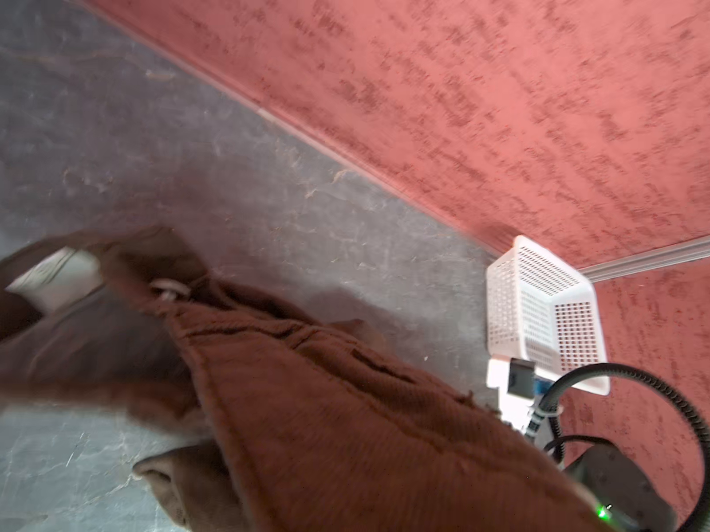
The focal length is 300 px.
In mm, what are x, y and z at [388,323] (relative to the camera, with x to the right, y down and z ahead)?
(59, 92, 509)

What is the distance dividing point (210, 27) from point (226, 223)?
24.5 cm

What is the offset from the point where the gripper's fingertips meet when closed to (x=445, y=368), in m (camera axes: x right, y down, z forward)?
(0.164, 0.128, 0.455)

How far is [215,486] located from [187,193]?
0.397m

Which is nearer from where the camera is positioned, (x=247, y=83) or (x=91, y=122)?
(x=91, y=122)

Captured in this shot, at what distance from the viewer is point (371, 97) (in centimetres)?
45.4

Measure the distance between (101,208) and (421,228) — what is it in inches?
19.32

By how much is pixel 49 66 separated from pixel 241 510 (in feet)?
1.620

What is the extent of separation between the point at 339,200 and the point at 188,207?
0.742ft

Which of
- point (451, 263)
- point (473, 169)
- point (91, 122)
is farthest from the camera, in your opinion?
point (451, 263)

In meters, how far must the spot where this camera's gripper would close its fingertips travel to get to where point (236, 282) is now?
0.348

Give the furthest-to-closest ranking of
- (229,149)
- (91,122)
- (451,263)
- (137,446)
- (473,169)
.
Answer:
1. (451,263)
2. (473,169)
3. (229,149)
4. (91,122)
5. (137,446)

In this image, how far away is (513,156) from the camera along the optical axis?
0.494m

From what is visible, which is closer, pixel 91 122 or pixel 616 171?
pixel 91 122

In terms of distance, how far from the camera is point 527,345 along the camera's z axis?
69.6cm

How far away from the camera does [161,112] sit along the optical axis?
1.351ft

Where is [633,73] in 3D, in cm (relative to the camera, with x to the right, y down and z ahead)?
(34.8, -22.5, 34.3)

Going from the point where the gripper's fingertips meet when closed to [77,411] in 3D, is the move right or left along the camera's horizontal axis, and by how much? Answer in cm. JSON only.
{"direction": "left", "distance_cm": 26.4}

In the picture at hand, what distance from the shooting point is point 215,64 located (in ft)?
1.511

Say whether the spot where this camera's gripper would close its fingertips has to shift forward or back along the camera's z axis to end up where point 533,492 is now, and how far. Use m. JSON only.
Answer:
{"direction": "back", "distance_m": 0.020}

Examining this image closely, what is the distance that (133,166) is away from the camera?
0.379m

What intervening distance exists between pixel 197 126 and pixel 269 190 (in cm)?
12.0

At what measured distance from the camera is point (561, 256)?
75.0 centimetres

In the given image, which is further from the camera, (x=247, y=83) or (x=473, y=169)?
(x=473, y=169)

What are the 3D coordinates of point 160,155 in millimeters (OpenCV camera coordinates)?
(-242, -130, 397)

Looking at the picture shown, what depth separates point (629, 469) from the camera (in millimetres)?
247

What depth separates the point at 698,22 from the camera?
11.36 inches
